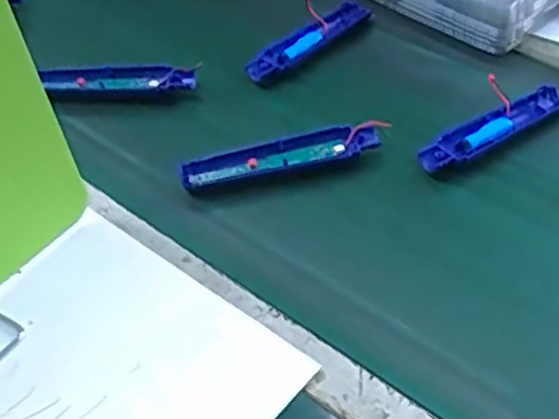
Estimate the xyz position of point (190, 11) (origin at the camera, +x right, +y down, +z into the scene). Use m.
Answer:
(-0.144, -0.329, 1.221)

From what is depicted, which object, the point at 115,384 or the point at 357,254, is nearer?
the point at 115,384

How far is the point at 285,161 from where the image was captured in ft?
2.03

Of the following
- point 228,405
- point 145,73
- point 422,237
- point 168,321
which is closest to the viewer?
point 228,405

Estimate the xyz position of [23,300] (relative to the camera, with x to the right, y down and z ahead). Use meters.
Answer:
(-0.183, 0.066, 0.542)

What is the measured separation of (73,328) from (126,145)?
0.742 feet

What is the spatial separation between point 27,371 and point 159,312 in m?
0.09

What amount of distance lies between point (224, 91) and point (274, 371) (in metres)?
0.34

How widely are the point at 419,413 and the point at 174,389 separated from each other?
161 millimetres

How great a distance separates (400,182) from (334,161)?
0.06 m

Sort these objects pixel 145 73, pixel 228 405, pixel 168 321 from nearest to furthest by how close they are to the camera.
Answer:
pixel 228 405 < pixel 168 321 < pixel 145 73

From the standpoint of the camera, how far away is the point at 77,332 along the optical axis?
20.43 inches

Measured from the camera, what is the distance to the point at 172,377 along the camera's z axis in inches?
18.89

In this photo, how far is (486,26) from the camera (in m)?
0.71

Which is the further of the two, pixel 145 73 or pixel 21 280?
pixel 145 73

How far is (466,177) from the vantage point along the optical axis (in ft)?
1.96

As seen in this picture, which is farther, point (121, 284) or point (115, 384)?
point (121, 284)

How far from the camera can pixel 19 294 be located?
1.793 ft

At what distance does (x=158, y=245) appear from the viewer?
0.57 meters

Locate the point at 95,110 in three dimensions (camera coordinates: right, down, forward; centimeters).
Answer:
(-17.1, -9.3, 70.3)

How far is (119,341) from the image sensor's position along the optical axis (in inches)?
19.99

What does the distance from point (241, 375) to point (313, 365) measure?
4.8 cm

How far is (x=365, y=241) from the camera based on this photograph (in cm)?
60.2
